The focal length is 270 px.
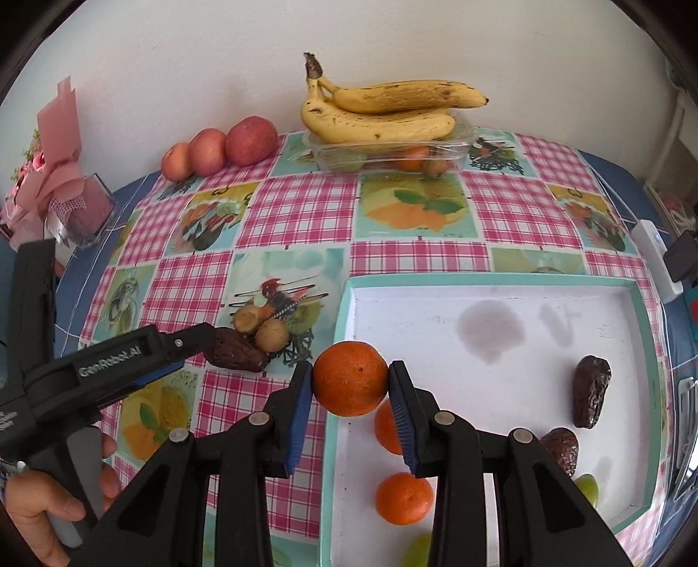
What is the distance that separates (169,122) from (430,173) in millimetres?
477

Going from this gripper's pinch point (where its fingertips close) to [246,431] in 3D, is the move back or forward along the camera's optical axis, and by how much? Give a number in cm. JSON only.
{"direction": "back", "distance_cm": 5.8}

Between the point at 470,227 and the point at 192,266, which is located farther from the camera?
the point at 192,266

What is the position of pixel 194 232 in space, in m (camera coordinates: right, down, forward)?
(-0.192, -0.085, 0.288)

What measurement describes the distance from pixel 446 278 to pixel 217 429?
217 millimetres

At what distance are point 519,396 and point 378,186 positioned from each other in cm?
24.3

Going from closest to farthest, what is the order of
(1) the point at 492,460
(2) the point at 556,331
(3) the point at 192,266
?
(1) the point at 492,460 → (2) the point at 556,331 → (3) the point at 192,266

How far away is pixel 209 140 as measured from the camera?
0.31m

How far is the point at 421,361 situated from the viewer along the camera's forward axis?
18.5 cm

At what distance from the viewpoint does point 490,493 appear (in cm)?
13.0

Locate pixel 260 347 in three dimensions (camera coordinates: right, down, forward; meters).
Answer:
(-0.067, 0.037, 0.196)

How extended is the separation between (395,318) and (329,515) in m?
0.15

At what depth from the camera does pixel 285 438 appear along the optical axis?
0.235 ft

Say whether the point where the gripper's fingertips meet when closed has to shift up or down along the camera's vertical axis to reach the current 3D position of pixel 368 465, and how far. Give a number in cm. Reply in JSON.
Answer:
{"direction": "down", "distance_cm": 7.6}

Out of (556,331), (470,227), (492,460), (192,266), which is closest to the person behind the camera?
(492,460)

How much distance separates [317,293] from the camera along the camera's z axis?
0.23 meters

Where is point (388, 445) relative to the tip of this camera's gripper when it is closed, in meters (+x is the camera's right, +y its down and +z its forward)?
(0.023, 0.051, 0.013)

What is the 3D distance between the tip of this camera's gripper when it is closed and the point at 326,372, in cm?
2.0

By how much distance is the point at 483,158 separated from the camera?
0.29 m

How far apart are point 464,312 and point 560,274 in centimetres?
9.0

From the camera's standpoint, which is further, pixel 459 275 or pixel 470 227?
pixel 470 227

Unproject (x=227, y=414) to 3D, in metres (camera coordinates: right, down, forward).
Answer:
(-0.098, 0.093, 0.189)

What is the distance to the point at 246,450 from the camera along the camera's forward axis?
64mm

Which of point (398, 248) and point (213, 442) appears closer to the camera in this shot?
point (213, 442)

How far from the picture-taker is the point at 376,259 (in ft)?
0.75

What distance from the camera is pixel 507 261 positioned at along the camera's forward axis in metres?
0.21

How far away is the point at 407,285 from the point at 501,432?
13.1 centimetres
